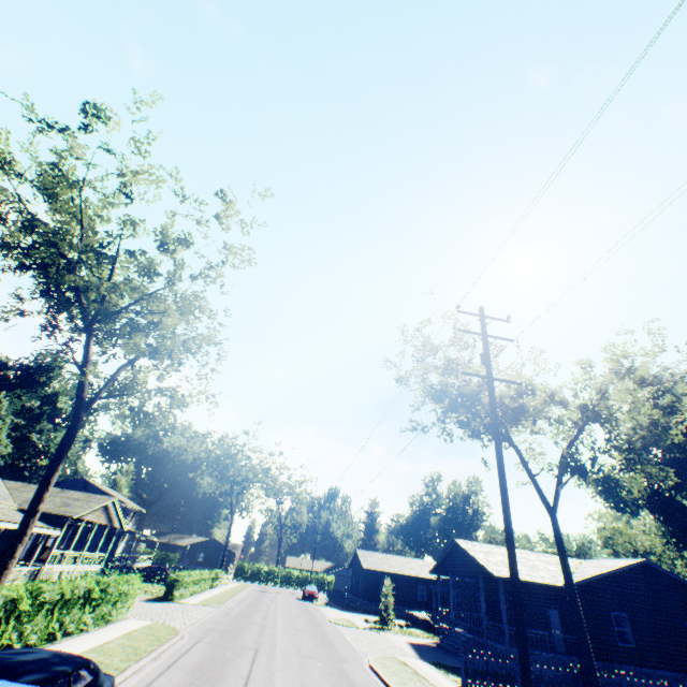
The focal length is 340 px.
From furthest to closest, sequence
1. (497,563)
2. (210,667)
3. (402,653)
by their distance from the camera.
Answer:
(497,563) > (402,653) > (210,667)

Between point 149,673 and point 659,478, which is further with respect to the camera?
point 659,478

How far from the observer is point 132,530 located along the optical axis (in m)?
48.5

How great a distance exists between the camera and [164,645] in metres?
13.6

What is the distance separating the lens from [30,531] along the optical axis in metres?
15.2

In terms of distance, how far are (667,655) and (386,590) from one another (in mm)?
19008

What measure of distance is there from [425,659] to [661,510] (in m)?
27.4

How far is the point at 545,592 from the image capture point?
23.9 meters

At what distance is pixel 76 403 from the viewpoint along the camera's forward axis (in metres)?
17.9

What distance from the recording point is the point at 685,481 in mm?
31375

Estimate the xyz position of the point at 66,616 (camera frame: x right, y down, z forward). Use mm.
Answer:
(-10003, 9848, 12383)

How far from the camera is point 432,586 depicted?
41969mm

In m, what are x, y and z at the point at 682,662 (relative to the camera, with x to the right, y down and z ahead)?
(20.09, 18.94, 20.38)

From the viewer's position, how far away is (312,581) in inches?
2768

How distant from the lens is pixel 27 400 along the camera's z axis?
180ft

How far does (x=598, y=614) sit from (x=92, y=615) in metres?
27.5

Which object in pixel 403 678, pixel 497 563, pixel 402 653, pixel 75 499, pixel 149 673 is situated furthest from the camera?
pixel 75 499

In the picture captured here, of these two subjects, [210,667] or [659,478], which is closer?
[210,667]

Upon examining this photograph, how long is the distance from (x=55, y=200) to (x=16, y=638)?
17.6m

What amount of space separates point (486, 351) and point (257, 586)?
205 feet

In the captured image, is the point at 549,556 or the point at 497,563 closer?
the point at 497,563

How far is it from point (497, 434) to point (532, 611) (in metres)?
24.0

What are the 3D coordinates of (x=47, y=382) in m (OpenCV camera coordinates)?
(-50.77, 6.73, 58.97)
